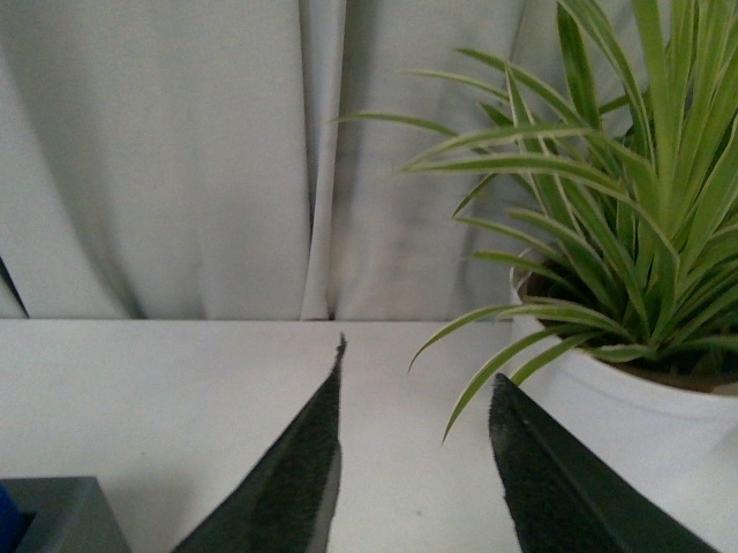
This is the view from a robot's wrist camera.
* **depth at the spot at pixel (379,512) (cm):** 32.5
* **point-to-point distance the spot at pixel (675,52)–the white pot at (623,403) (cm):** 19.4
